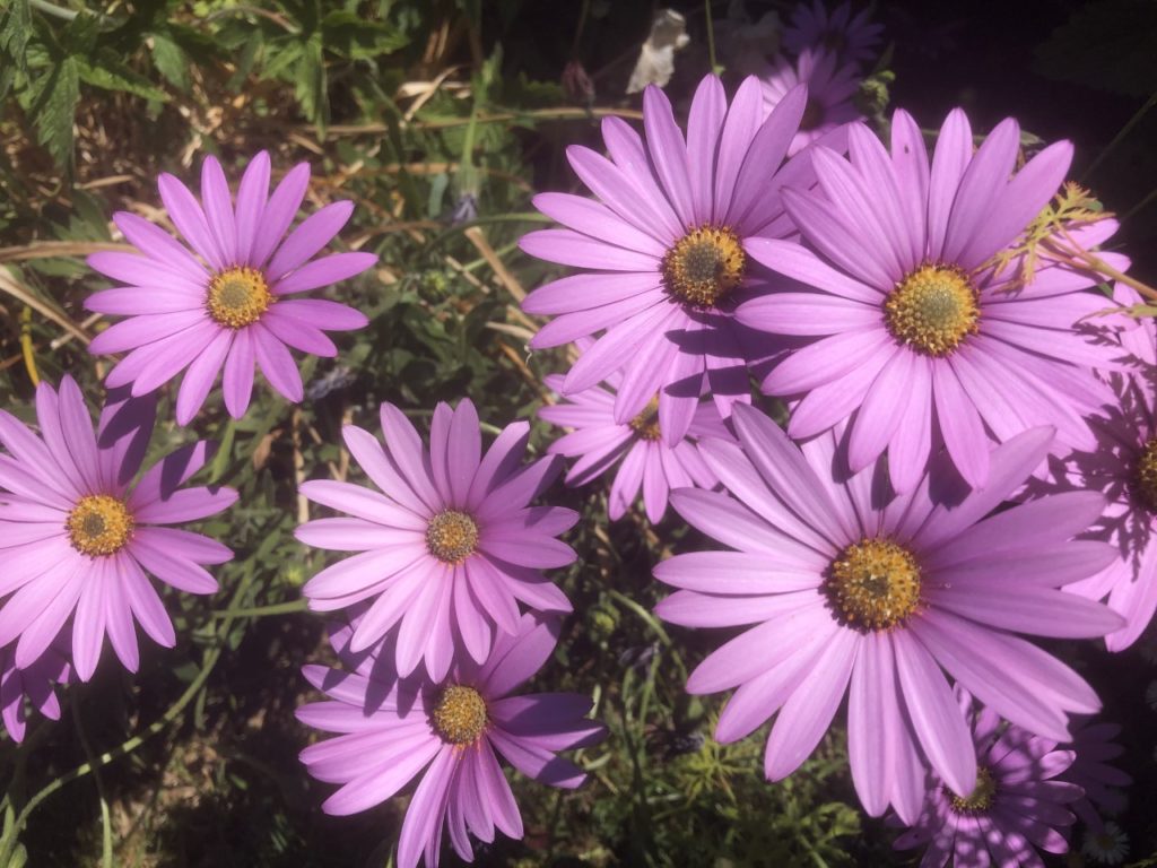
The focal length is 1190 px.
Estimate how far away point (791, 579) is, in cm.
17.9
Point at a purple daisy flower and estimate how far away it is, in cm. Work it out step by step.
Pixel: (880, 605)
Edge pixels: (662, 563), (1113, 628)
Size in pixels = sqrt((1113 - 662)**2 + (628 - 563)**2) = 456 px
Actual size ~ 6.5 cm
Distance from the camera = focal length * actual size / size in pixels = 1190 * 6.5 / 456 = 17.0 cm
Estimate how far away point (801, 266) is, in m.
0.165
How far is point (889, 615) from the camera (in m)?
0.175
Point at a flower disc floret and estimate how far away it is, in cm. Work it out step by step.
Pixel: (932, 309)
Edge pixels: (888, 330), (975, 289)
Size in pixels = sqrt((975 - 888)**2 + (330 - 289)**2) = 96 px
Actual size ~ 1.4 cm
Distance from the camera = focal length * actual size / size in pixels = 1190 * 1.4 / 96 = 17.4 cm
